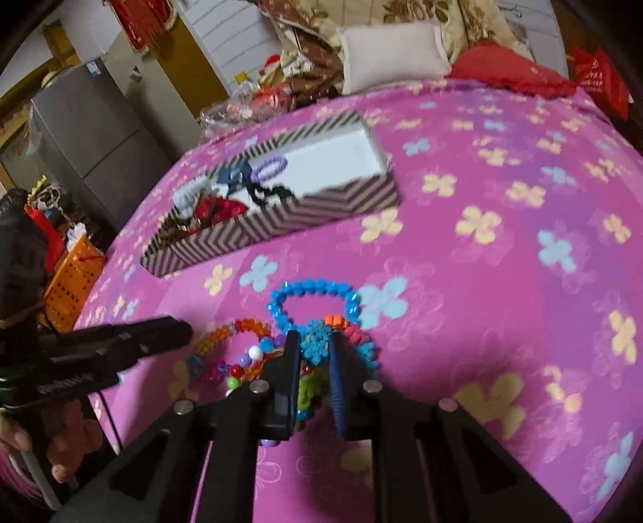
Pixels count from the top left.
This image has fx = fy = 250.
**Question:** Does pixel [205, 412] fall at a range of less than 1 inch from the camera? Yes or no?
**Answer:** no

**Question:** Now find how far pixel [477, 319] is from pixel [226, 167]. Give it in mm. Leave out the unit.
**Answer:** 443

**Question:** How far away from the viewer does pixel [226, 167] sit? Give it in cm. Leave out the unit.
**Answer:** 40.4

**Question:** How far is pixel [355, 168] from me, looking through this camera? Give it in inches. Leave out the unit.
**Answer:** 10.6

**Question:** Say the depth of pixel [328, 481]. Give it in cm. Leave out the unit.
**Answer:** 9.7

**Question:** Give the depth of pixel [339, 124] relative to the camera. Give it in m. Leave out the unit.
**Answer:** 0.337

